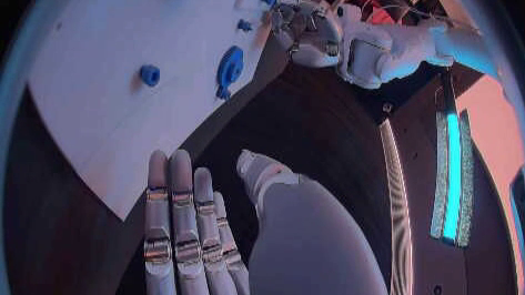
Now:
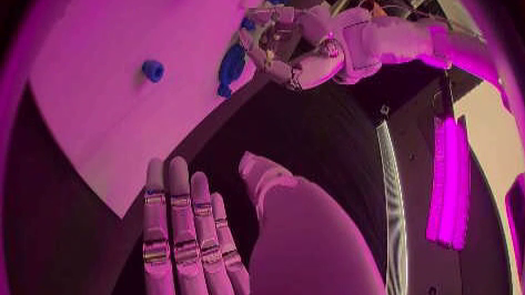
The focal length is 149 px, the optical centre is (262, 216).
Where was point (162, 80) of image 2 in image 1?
[159, 84]
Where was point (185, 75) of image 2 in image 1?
[183, 79]
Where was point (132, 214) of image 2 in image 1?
[134, 216]
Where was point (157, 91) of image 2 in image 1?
[154, 95]
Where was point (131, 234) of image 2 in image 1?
[133, 237]
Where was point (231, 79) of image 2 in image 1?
[230, 81]
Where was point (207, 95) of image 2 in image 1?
[206, 98]
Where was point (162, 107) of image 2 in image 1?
[161, 110]
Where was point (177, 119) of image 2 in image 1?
[176, 122]
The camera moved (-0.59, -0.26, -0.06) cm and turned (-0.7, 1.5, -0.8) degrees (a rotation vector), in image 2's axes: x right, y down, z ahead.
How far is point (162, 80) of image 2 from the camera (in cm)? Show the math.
Match in image 1: (159, 84)
Lens distortion: too large to triangulate
Depth by eye ≈ 10.5 cm
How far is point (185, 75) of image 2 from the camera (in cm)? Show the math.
Match in image 1: (183, 79)
Lens distortion: too large to triangulate
Depth by eye ≈ 13.3 cm
